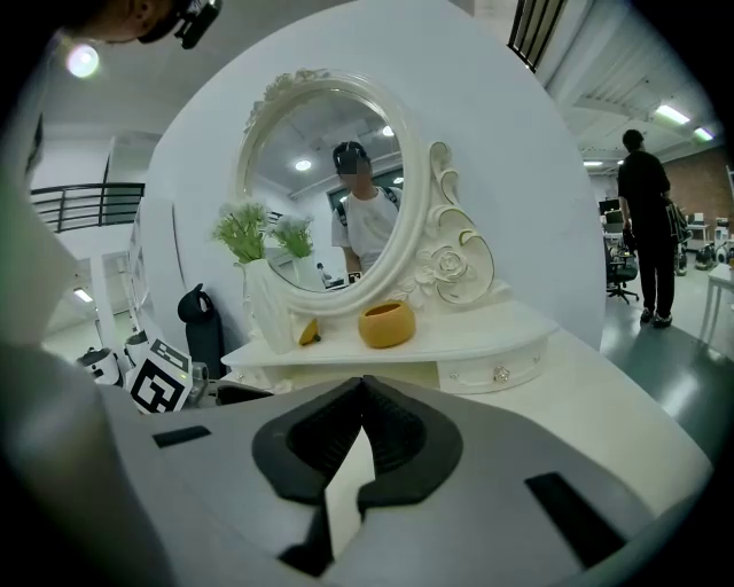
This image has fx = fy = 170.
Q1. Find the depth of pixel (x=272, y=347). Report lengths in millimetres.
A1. around 349 mm

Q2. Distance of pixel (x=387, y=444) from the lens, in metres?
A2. around 0.078 m

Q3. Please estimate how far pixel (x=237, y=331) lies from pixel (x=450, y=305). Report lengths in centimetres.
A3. around 83.3 cm

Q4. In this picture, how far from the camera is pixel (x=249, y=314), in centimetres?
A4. around 46.5 cm

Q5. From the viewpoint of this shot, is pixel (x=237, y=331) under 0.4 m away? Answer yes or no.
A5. no

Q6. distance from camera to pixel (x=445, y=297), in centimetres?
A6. around 30.9 cm

